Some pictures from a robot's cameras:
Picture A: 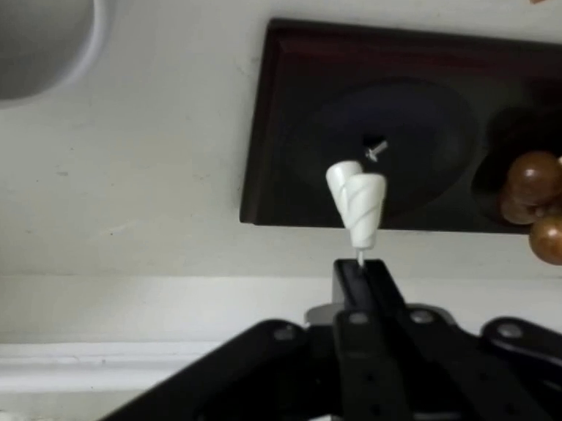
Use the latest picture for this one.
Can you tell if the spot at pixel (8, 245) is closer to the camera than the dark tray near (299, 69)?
No
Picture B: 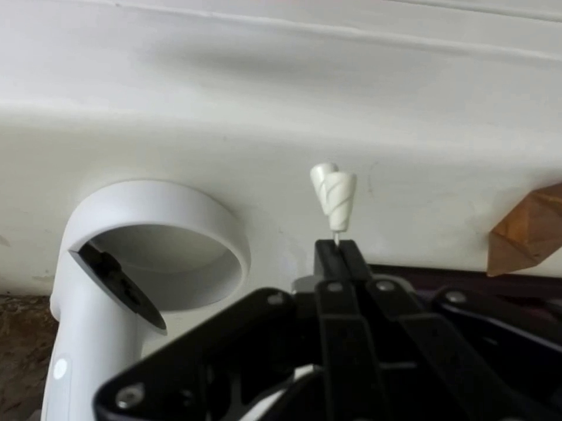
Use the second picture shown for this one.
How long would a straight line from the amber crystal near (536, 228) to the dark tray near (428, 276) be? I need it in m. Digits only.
0.070
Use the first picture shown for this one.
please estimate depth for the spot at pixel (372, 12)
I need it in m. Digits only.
0.200
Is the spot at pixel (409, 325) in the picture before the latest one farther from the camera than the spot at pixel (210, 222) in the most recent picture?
No
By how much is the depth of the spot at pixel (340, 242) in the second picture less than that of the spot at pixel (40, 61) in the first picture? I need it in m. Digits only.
0.033
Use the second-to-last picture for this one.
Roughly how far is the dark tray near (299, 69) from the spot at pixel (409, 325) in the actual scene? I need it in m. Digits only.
0.117
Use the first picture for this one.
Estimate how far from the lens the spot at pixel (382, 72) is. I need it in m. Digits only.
0.212
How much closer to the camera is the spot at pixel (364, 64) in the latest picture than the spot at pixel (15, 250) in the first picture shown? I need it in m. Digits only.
0.087
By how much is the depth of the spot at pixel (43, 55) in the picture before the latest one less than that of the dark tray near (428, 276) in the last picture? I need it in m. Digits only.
0.077
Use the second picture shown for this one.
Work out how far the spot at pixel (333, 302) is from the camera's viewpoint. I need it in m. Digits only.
0.119
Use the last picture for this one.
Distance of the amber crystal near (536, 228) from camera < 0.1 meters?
No
